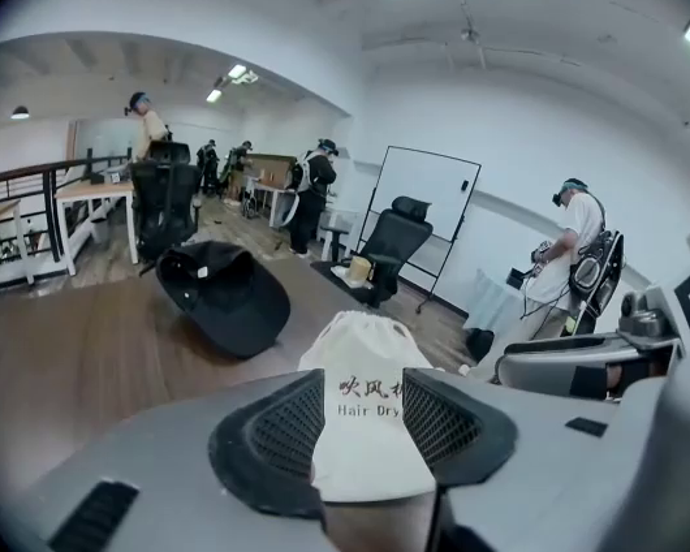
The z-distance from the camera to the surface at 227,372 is 10.2 inches.
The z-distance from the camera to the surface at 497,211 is 67.5 inches.
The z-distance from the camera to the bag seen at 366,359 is 10.2 inches.
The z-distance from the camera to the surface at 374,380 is 10.0 inches.
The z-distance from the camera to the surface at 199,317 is 12.6 inches.
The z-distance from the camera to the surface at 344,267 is 56.5 inches.
